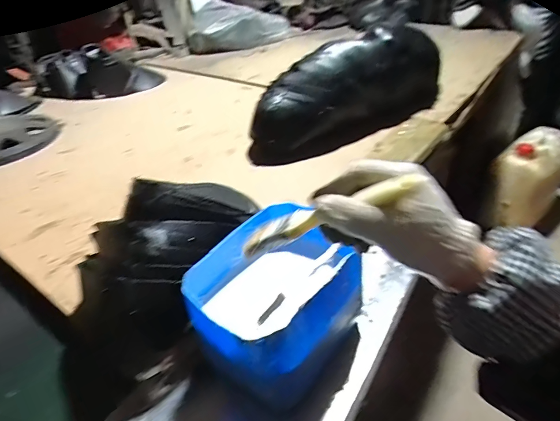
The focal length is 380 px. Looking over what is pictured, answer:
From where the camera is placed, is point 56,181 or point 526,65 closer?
point 56,181

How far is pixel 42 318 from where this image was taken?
20.85 inches

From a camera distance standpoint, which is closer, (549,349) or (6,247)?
(549,349)

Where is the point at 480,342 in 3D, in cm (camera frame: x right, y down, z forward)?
(16.1, 10.6, 30.6)

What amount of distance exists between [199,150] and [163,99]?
1.046ft

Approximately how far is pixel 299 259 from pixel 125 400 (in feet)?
0.82

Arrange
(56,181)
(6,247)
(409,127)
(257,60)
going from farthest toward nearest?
(257,60) → (409,127) → (56,181) → (6,247)

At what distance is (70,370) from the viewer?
1.532 ft

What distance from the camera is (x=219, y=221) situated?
0.49 m

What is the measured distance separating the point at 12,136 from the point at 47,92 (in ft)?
1.35

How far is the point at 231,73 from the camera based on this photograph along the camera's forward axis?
134.0cm

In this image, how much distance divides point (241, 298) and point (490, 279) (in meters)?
0.24

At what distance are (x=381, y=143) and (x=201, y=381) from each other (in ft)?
2.03

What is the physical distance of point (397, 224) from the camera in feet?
0.91

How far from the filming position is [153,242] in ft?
1.44

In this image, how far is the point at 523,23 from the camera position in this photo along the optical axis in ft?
5.03

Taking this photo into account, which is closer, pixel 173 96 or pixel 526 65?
pixel 173 96

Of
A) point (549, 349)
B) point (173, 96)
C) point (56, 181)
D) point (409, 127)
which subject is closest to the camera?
point (549, 349)

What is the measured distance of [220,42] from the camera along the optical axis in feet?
5.08

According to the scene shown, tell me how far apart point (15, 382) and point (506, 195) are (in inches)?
75.28

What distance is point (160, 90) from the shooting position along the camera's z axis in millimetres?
1153

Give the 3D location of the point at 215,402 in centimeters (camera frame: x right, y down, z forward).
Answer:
(-7.1, 20.9, 41.5)

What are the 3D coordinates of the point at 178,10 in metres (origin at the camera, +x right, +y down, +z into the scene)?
(-0.414, -0.818, 1.559)
